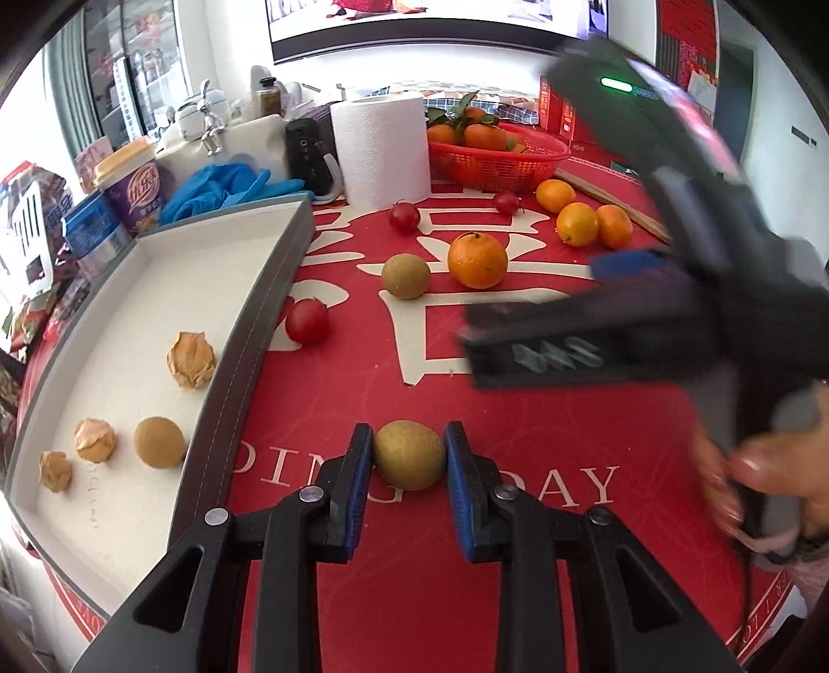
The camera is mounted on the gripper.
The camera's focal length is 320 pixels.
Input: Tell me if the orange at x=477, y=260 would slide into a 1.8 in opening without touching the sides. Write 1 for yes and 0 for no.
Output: 1
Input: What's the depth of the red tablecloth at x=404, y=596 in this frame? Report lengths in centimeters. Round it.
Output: 9 cm.
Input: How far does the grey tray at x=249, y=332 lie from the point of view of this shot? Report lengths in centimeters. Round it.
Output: Around 14 cm.
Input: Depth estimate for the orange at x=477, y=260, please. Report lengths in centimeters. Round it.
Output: It's roughly 17 cm from the lens.
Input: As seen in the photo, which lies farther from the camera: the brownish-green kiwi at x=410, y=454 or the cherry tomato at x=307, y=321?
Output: It's the cherry tomato.
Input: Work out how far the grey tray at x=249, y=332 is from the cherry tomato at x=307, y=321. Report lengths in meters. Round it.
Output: Straight line: 0.03 m.
